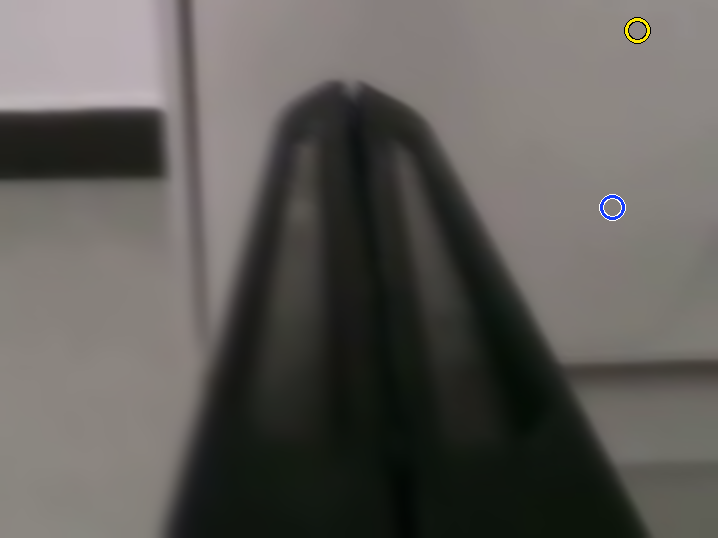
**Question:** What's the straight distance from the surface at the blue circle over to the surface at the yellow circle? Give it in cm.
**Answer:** 8.3

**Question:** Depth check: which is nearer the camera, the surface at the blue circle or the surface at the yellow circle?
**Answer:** surface at the yellow circle

